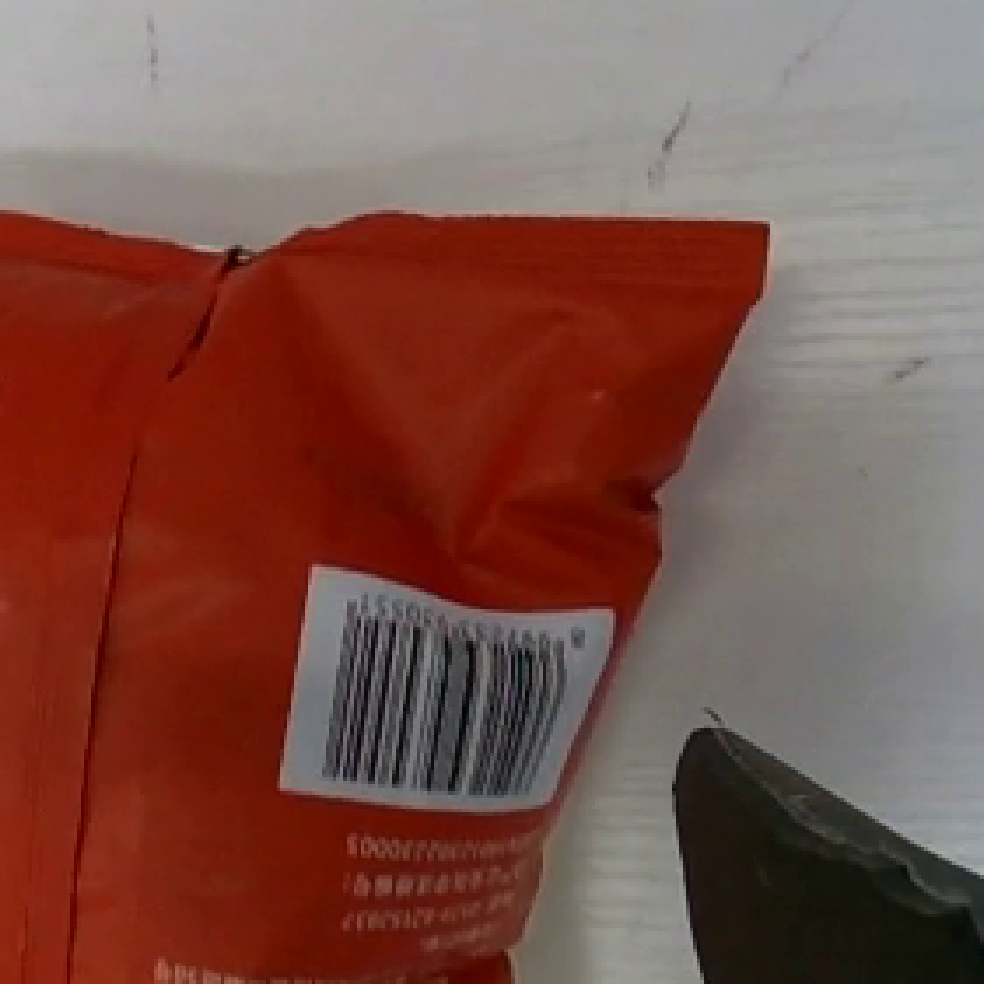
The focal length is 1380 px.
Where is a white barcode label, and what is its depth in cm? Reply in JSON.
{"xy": [449, 691], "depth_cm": 20.0}
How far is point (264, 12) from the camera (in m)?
0.270
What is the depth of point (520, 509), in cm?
20.1
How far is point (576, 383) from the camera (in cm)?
19.9
